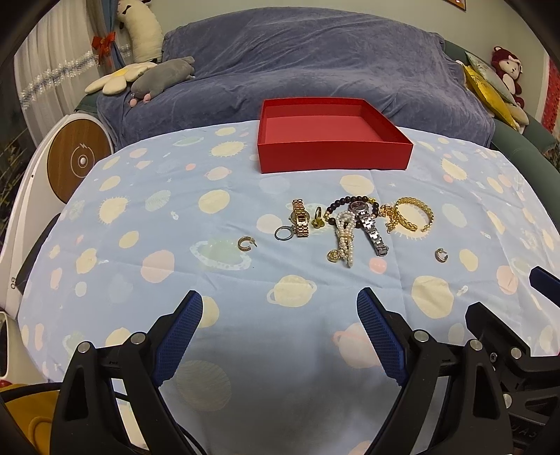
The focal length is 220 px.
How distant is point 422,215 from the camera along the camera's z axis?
0.804 ft

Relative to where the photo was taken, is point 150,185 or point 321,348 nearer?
point 321,348

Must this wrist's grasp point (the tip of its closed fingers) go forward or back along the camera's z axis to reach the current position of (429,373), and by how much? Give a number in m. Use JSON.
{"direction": "back", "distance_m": 0.083}

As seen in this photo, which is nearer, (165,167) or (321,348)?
(321,348)

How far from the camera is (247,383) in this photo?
14.2cm

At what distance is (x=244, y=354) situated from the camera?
158mm

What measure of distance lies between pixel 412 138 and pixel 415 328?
0.423 metres

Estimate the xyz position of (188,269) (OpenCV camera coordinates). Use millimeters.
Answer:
(-99, 36, 213)

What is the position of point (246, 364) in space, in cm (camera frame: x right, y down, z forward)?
(-2.8, 10.5, 15.2)

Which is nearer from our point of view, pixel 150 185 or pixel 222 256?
pixel 222 256

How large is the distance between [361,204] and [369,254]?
0.225ft

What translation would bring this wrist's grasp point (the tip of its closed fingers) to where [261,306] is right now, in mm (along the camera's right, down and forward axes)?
(-17, 28, 55)

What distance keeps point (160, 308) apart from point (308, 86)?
919 millimetres

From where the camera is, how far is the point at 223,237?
238mm

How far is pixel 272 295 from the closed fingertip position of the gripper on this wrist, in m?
0.065

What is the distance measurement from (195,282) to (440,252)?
0.905 feet

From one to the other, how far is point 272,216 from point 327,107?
0.346m

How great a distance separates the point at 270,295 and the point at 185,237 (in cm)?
12.7

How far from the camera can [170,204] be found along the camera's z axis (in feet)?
0.924

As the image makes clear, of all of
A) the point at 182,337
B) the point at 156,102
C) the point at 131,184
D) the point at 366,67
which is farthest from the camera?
the point at 366,67

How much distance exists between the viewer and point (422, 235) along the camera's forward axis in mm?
223

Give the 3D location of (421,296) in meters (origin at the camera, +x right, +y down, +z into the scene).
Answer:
(0.138, 0.061, 0.175)

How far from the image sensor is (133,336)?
65 millimetres

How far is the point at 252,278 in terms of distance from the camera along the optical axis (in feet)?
0.669

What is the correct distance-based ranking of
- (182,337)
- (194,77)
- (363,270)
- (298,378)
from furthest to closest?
(194,77)
(363,270)
(298,378)
(182,337)

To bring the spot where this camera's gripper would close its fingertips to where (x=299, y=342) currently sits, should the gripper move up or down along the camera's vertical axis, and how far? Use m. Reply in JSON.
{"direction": "down", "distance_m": 0.053}

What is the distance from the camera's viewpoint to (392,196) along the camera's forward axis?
26.9cm
